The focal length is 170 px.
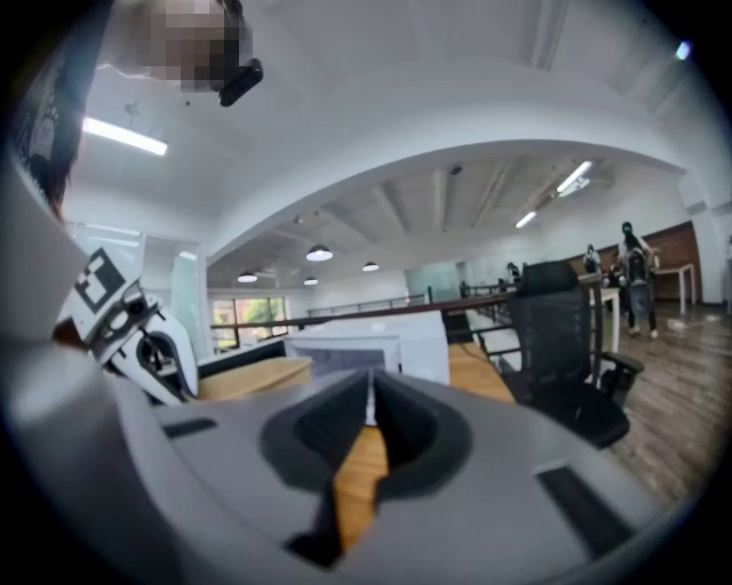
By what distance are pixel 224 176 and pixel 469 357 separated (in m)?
3.983

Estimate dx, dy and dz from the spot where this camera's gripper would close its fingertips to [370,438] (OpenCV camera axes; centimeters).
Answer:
(0.5, 30.7, 23.2)

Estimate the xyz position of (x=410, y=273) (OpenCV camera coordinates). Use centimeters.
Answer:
(148.7, -57.3, 639.7)

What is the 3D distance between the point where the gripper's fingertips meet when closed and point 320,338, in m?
0.330

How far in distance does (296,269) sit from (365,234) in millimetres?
3100

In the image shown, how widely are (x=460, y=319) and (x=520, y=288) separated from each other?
16.795ft

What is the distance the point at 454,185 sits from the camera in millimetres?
3660

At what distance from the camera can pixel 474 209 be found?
15.643 ft

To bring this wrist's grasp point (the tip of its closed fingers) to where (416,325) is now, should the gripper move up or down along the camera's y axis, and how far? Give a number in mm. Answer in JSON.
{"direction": "down", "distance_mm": 35}

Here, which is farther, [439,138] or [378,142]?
[378,142]

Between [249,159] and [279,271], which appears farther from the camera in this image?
[279,271]

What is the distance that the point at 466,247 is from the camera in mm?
5376

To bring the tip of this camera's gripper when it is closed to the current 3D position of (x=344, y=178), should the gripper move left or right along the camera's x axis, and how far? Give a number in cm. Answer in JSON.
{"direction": "left", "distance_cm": 21.7}

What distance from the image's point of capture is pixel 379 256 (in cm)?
643.0

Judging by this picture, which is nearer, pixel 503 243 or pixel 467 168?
pixel 467 168

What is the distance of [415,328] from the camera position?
37.1 cm

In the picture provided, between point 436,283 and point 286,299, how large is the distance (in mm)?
5774

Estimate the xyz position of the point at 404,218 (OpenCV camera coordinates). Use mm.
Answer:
(1111, -2314, 5408)

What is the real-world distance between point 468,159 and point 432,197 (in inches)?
138.45

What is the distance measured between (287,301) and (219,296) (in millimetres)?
2521

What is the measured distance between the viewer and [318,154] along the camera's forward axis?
1.464m

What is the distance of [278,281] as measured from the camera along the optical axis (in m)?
5.870

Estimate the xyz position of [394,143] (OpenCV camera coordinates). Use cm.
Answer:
(19.6, -122.5, 119.2)

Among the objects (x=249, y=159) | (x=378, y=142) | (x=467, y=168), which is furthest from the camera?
(x=467, y=168)

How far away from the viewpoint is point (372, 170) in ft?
4.188

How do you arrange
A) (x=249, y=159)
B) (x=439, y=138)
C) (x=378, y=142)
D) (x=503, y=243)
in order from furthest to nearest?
1. (x=503, y=243)
2. (x=249, y=159)
3. (x=378, y=142)
4. (x=439, y=138)

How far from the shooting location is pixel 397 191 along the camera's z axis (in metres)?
3.947
